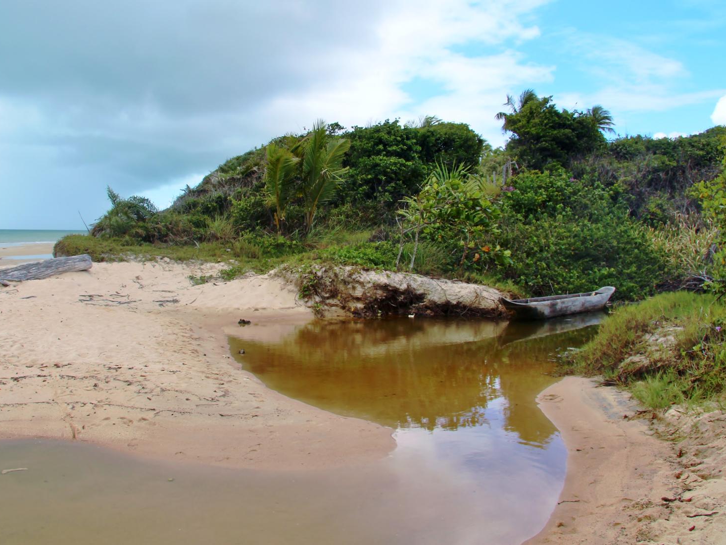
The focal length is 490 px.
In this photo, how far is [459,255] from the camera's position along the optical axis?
44.3 ft

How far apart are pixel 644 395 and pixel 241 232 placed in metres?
12.9

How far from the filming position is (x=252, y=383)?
580 cm

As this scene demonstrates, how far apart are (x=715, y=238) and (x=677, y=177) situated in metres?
17.0

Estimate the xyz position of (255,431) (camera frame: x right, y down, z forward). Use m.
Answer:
(-0.97, 1.42, 4.34)

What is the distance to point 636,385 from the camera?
5.54 metres

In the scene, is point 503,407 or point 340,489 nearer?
point 340,489

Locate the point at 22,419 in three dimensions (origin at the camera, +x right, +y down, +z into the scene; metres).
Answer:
(-2.94, 1.27, 4.12)

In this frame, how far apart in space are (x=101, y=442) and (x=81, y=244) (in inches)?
444

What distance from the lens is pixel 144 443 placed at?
13.0 feet

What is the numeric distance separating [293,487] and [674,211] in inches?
747

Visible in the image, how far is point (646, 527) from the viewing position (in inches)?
112

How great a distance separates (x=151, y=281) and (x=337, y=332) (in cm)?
520

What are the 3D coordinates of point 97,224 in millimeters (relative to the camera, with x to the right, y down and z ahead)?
(-8833, -1608, 15987)

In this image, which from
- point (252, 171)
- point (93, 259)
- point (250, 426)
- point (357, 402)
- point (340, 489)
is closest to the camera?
point (340, 489)

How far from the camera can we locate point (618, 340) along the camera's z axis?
647 centimetres

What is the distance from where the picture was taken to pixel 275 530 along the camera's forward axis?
2939 mm

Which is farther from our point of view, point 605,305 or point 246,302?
point 605,305

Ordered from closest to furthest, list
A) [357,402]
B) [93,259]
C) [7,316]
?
[357,402] < [7,316] < [93,259]

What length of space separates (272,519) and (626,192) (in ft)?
67.7

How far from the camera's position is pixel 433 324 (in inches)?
434

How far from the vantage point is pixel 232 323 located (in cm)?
980

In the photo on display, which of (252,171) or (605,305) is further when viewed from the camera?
(252,171)
